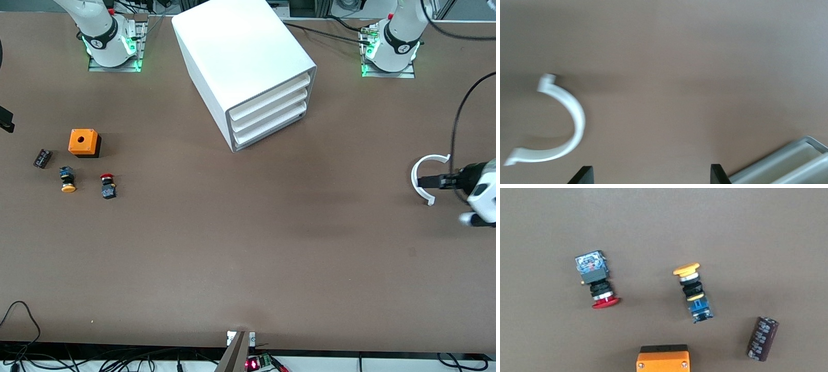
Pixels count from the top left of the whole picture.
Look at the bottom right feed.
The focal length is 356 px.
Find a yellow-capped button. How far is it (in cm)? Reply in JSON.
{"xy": [694, 294], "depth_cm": 49.7}
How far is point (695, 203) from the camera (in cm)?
50.1
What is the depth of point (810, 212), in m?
0.512
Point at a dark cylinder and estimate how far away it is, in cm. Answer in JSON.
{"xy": [763, 337], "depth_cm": 52.0}
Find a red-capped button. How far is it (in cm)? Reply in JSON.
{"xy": [596, 282], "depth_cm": 49.3}
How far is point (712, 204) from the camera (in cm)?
50.3
